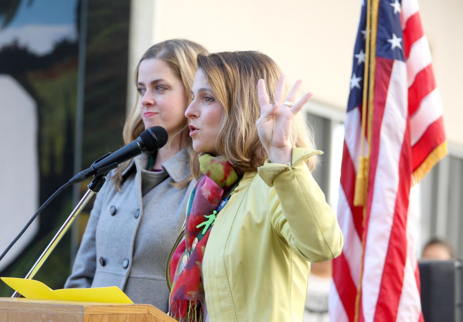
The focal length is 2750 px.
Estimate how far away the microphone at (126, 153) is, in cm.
556.9
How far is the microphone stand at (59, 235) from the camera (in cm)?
557.2
